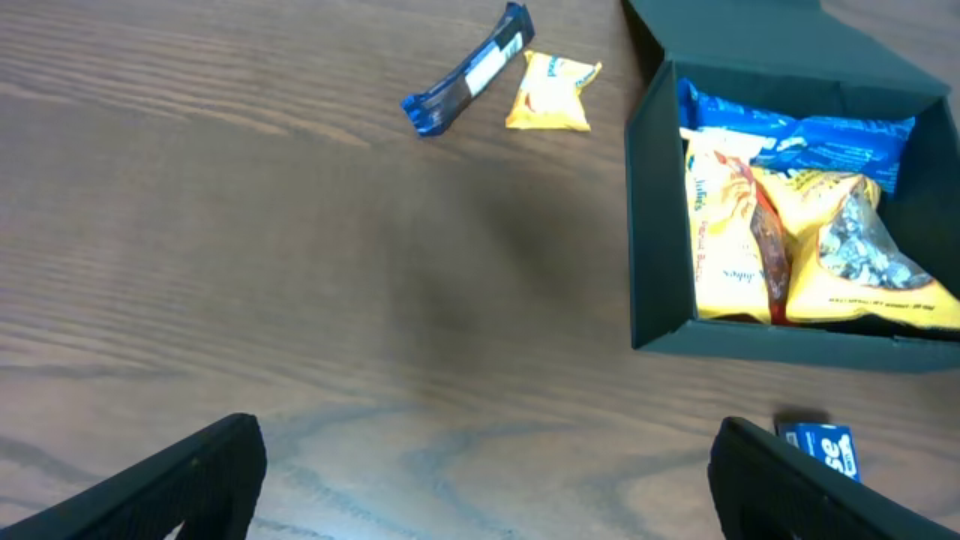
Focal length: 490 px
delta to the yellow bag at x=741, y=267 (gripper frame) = 0.148 m to the right / 0.049 m down / 0.181 m forward.
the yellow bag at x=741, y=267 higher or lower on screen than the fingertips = Higher.
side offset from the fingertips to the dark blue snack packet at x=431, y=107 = 0.038 m to the left.
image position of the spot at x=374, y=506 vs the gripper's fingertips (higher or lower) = Lower.
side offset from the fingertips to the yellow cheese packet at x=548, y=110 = 0.048 m to the right.
